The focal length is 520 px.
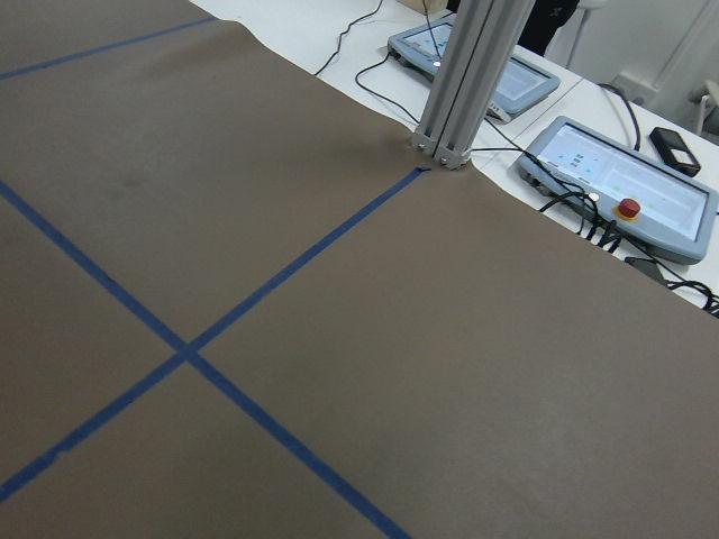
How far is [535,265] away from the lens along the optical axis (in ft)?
1.770

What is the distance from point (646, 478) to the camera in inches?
15.82

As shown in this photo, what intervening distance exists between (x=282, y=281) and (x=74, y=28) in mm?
475

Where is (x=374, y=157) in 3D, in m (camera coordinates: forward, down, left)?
(0.605, -0.128, -0.016)

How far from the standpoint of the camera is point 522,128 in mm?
933

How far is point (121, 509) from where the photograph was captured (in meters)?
0.313

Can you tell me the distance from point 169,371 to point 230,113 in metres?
0.340

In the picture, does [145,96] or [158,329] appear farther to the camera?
[145,96]

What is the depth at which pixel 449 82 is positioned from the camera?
1.825 ft

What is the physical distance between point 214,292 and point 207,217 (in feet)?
0.298

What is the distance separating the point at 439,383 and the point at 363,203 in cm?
21.4

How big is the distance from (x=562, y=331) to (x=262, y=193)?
320 millimetres

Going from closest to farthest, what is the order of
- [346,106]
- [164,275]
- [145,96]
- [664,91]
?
[164,275]
[145,96]
[346,106]
[664,91]

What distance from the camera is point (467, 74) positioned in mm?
541

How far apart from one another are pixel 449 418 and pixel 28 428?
291mm

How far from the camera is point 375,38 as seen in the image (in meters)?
1.060

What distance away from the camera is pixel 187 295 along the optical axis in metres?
0.425

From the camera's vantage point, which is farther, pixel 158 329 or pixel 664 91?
pixel 664 91

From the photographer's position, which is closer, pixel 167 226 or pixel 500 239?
pixel 167 226

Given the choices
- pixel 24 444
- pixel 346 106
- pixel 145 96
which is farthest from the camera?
pixel 346 106

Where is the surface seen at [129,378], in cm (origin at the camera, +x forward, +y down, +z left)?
(36.8, 7.9, 16.4)

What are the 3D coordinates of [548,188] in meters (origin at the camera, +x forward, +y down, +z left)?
(0.787, -0.121, -0.285)

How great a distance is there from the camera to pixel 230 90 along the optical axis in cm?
63.6
